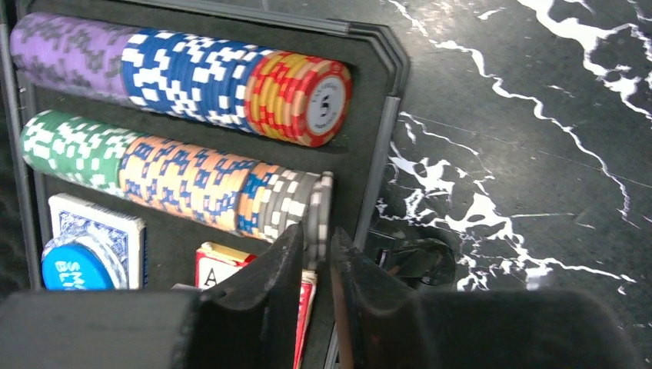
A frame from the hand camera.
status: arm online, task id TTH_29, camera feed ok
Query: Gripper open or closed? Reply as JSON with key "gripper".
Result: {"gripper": "closed"}
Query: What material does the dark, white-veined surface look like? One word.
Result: Marble
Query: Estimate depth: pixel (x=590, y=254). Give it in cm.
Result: about 18.3 cm
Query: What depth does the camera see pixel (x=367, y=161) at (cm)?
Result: about 14.8 cm
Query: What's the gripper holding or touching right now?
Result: A grey and white poker chip
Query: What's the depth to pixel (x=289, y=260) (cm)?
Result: about 9.6 cm
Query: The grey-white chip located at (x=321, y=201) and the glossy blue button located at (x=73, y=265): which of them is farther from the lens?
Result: the glossy blue button
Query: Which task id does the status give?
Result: TTH_29
